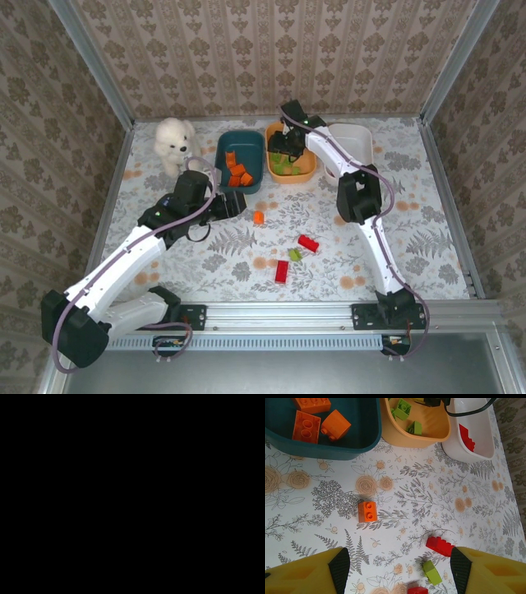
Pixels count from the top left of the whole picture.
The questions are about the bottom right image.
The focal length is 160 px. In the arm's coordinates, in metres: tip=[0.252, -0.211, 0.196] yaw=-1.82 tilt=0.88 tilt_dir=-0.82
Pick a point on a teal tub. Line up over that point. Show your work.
Teal tub: at (326, 448)
Spot straight below the gripper: (334, 545)
Error right in the image ≈ -0.033 m
Error up in the image ≈ 0.118 m
Image right, in the arm's axes = (cos(yaw), sin(yaw)) = (cos(-1.82), sin(-1.82)) = (-0.247, -0.969)
Image up, in the arm's axes = (-sin(yaw), cos(yaw)) = (0.969, -0.247)
Move = error right · image right + error up · image up = -0.033 · (-0.247, -0.969) + 0.118 · (0.969, -0.247) = (0.122, 0.003) m
New position = tip + move = (0.252, -0.211) + (0.122, 0.003) = (0.374, -0.208) m
Length of the move = √(0.122² + 0.003²) = 0.122 m
Lined up to begin with (within 0.02 m)? 0.122 ≥ 0.02, so no
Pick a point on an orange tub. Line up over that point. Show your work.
Orange tub: at (422, 441)
Spot straight below the gripper: (334, 545)
Error right in the image ≈ 0.134 m
Error up in the image ≈ 0.192 m
Image right, in the arm's axes = (cos(yaw), sin(yaw)) = (cos(-1.82), sin(-1.82)) = (-0.247, -0.969)
Image up, in the arm's axes = (-sin(yaw), cos(yaw)) = (0.969, -0.247)
Move = error right · image right + error up · image up = 0.134 · (-0.247, -0.969) + 0.192 · (0.969, -0.247) = (0.153, -0.177) m
New position = tip + move = (0.252, -0.211) + (0.153, -0.177) = (0.405, -0.388) m
Length of the move = √(0.153² + (-0.177)²) = 0.234 m
Lined up to begin with (within 0.02 m)? 0.234 ≥ 0.02, so no
